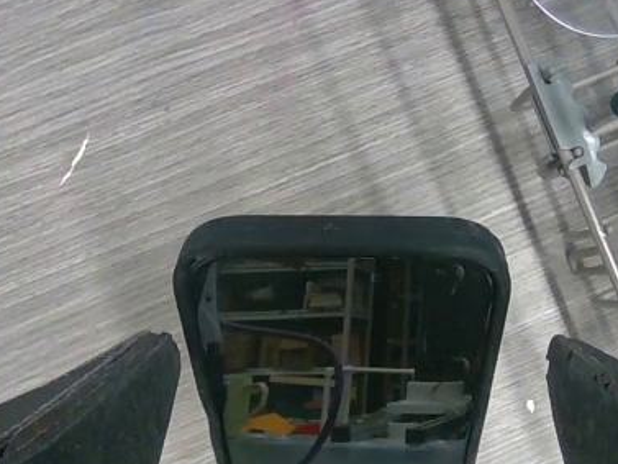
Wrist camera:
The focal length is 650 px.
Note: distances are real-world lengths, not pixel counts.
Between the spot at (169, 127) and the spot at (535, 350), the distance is 20cm.
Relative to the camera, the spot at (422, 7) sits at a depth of 31cm.
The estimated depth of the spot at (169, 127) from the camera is 31cm.
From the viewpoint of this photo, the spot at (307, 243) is 14cm away.
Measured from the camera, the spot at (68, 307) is 30cm away.
